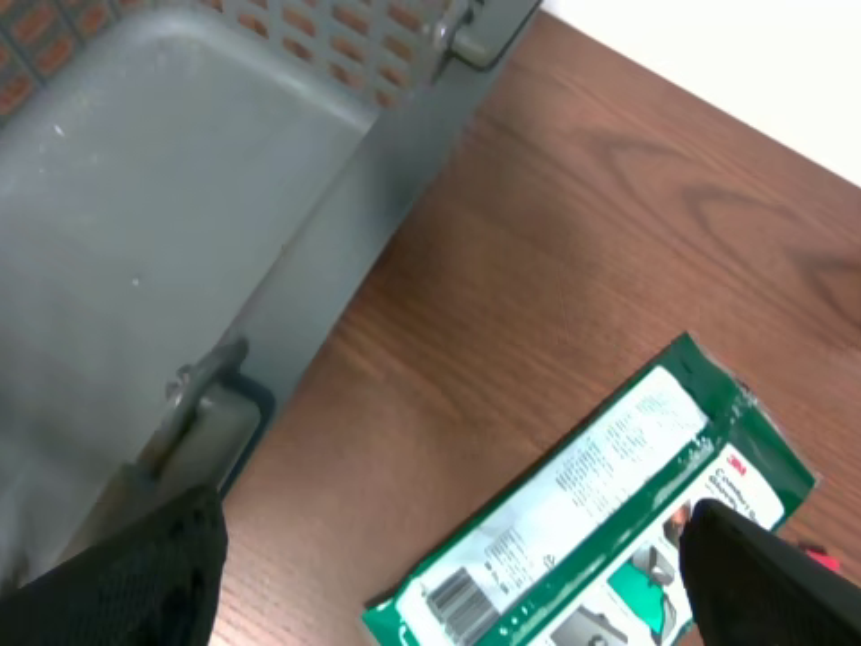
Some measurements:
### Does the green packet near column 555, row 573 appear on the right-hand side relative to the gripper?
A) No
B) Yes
B

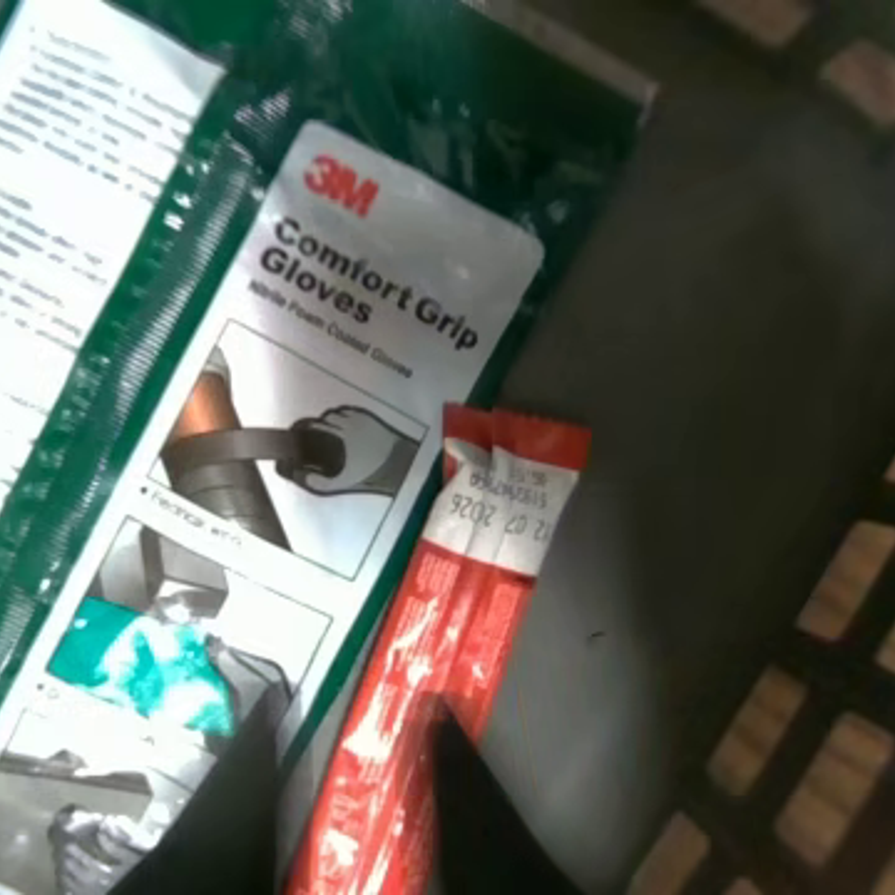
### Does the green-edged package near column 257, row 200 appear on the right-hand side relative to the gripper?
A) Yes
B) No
B

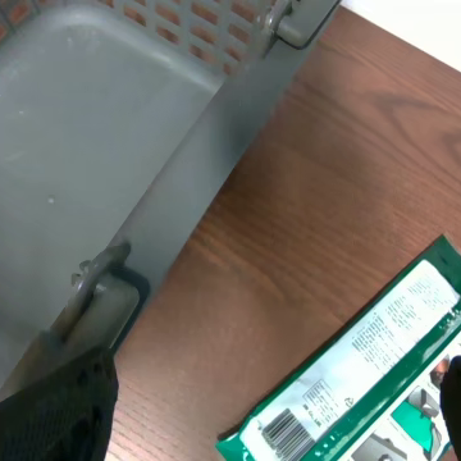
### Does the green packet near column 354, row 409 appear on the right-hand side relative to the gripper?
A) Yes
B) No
A

